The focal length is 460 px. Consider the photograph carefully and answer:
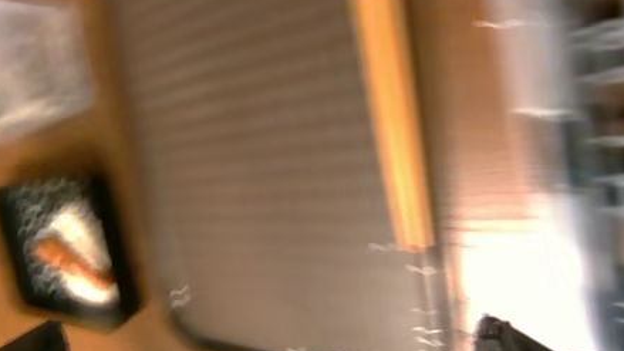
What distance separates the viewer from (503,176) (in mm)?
283

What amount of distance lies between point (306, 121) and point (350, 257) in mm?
107

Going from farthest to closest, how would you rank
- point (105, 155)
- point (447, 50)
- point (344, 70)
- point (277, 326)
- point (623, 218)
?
point (105, 155), point (277, 326), point (344, 70), point (447, 50), point (623, 218)

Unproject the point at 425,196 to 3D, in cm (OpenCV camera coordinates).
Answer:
(7.3, 1.4, 31.0)

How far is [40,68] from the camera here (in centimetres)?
43.9

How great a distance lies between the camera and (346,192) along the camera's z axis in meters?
0.338

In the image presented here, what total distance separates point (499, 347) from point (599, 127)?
203 millimetres

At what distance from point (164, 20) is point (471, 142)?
0.900ft

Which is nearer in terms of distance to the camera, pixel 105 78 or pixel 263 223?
pixel 263 223

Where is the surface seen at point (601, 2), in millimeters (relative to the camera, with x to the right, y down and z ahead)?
(139, -84, 241)

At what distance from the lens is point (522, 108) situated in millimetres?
271

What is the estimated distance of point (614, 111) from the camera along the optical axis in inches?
9.68

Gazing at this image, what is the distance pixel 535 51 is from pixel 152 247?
0.385m

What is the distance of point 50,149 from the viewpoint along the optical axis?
0.540m

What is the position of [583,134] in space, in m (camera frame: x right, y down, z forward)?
(0.135, -0.020, 0.246)

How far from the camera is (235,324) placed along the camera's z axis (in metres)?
0.433

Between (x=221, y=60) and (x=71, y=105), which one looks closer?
(x=221, y=60)

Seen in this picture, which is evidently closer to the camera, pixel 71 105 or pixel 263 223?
pixel 263 223

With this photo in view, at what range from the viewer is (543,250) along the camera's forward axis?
0.281m

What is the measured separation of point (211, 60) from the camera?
0.377 m

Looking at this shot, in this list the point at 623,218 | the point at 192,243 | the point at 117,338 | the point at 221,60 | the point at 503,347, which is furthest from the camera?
the point at 117,338

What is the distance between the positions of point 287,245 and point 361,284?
2.69 inches
